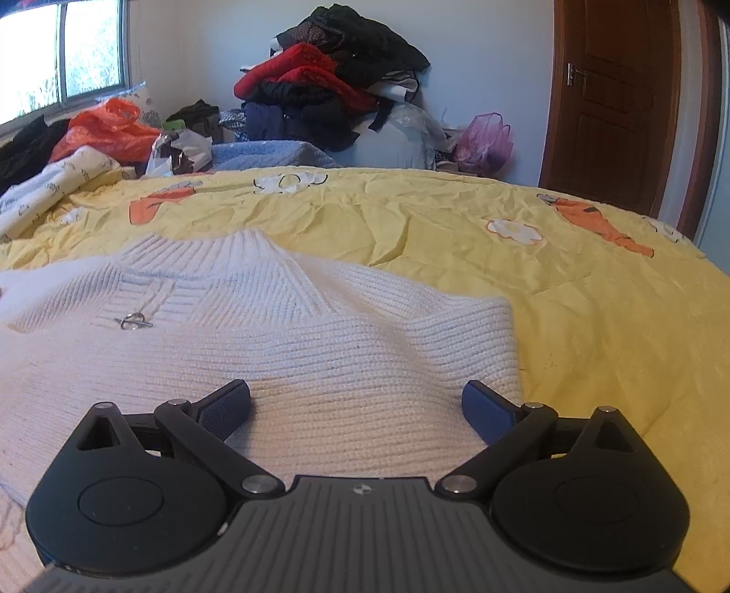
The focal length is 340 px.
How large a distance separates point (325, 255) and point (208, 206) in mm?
197

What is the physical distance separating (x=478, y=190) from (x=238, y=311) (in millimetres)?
348

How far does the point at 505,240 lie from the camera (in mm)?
290

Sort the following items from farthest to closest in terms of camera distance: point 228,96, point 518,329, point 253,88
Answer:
point 228,96
point 253,88
point 518,329

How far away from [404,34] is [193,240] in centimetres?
203.5

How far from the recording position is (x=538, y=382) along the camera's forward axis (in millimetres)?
156

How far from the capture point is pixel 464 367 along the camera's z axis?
0.155 m

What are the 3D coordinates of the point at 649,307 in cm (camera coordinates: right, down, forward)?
(23.6, 0.3, 20.1)

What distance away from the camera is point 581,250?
27.8 cm

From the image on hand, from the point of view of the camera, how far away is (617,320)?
0.191 meters

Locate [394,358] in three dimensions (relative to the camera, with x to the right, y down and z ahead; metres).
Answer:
(0.016, 0.025, 0.155)

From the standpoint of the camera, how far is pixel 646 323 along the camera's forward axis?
0.614 ft

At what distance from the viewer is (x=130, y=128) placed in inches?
26.21

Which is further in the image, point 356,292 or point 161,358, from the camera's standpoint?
point 356,292

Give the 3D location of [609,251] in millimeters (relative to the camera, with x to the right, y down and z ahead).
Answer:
(261, -56, 280)

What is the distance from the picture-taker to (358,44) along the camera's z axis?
132.3 centimetres

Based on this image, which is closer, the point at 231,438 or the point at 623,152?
the point at 231,438

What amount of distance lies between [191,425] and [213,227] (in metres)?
0.285

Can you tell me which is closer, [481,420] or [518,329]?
[481,420]

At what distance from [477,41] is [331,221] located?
77.32 inches

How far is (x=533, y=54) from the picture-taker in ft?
4.504

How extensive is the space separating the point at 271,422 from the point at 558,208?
16.74 inches

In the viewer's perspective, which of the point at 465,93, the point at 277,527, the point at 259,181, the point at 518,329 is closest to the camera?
the point at 277,527
